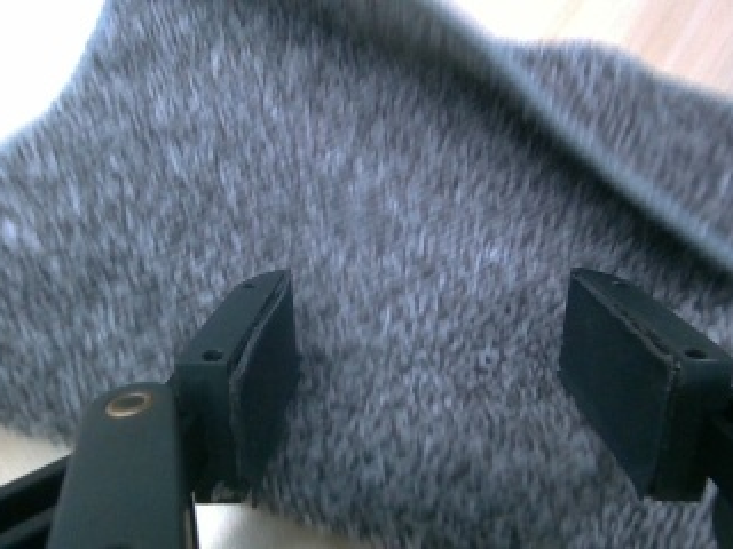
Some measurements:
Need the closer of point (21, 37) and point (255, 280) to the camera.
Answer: point (255, 280)
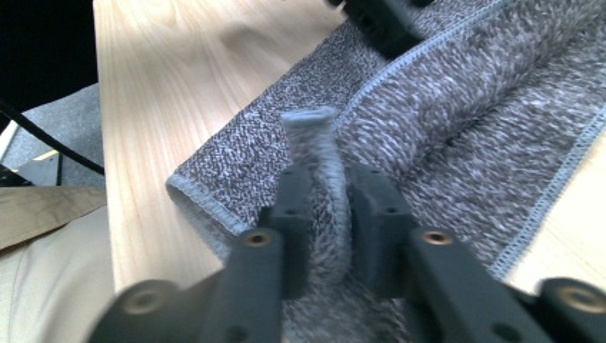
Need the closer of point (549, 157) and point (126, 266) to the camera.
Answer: point (549, 157)
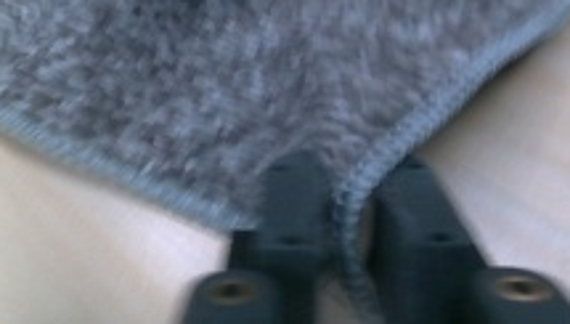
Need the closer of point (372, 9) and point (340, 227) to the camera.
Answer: point (340, 227)
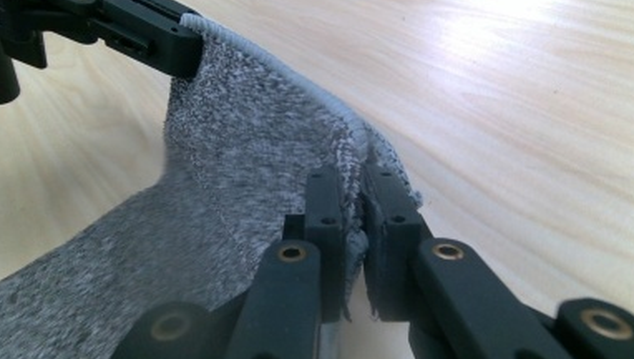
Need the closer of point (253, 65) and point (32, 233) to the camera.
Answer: point (253, 65)
